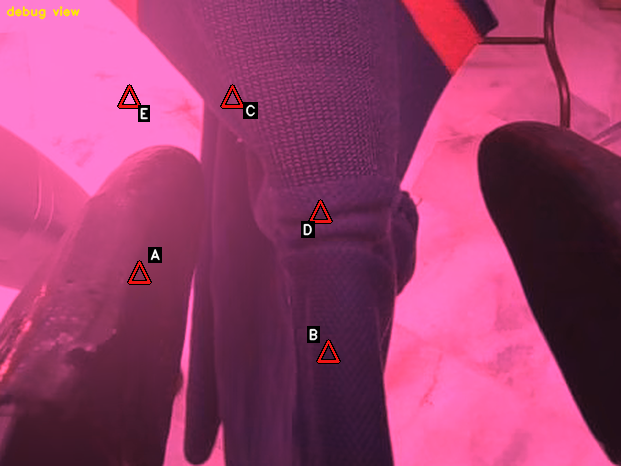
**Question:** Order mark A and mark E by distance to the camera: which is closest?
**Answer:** The nearer one is mark A.

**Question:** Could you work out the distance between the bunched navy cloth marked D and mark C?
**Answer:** They're about 0.025 m apart.

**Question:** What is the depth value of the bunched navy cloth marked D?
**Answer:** Its depth is about 0.077 m.

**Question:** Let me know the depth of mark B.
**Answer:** Close to 0.073 m.

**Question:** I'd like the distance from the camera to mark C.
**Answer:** Somewhere near 0.087 m.

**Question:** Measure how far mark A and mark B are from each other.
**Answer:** roughly 0.026 m

